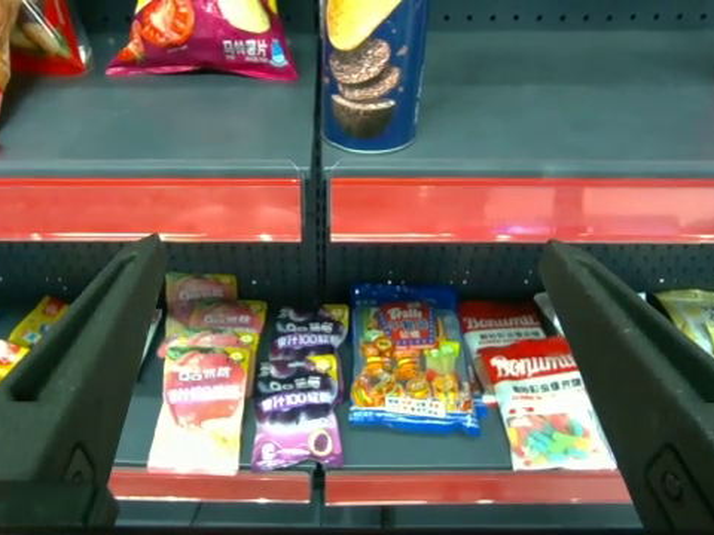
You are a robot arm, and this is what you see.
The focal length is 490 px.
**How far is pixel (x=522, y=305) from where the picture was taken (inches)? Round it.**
31

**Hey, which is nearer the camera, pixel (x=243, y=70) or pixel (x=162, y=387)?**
pixel (x=243, y=70)

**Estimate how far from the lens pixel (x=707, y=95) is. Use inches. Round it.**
16

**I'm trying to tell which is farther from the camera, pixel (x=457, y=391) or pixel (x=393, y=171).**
pixel (x=457, y=391)

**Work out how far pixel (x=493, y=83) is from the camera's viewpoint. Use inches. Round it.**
16

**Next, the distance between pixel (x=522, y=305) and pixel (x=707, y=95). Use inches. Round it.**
16

